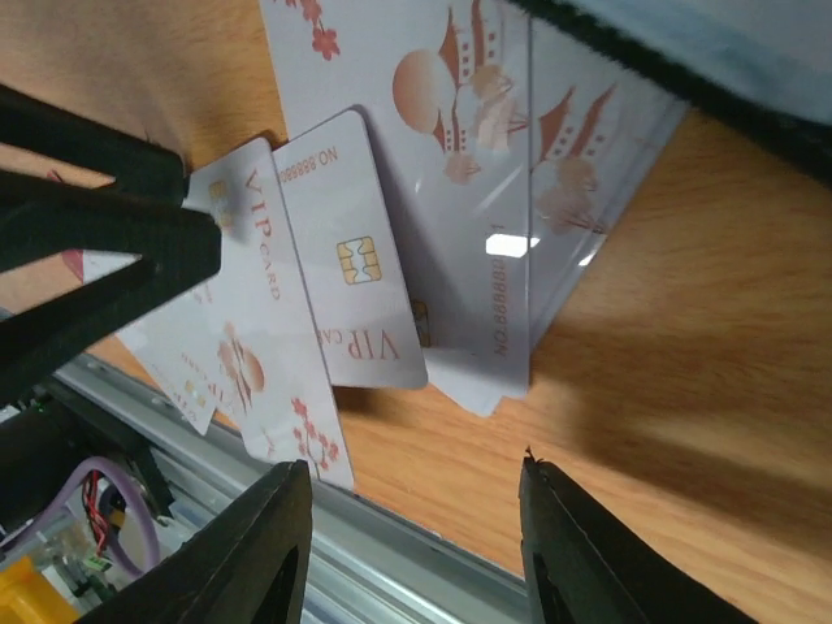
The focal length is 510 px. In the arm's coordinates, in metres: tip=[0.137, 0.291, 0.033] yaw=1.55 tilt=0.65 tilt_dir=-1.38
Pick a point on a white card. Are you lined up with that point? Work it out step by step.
White card: pixel (434, 72)
Where the gripper would land if it went straight down: (483, 414)
Gap right in the picture ~ -0.013 m
Gap up in the picture ~ 0.068 m
Picture right, in the arm's axes = (cos(yaw), sin(yaw)) = (cos(1.55), sin(1.55)) = (0.021, 1.000)
Picture up, in the arm's axes = (-sin(yaw), cos(yaw)) = (-1.000, 0.021)
Move = gap right * picture right + gap up * picture up = -0.013 * (0.021, 1.000) + 0.068 * (-1.000, 0.021) = (-0.068, -0.012) m
New position = tip + move = (0.137, 0.291) + (-0.068, -0.012) = (0.069, 0.279) m
Distance to move = sqrt((-0.068)**2 + (-0.012)**2) = 0.069 m
Lined up (within 0.02 m)? 0.069 >= 0.02, so no
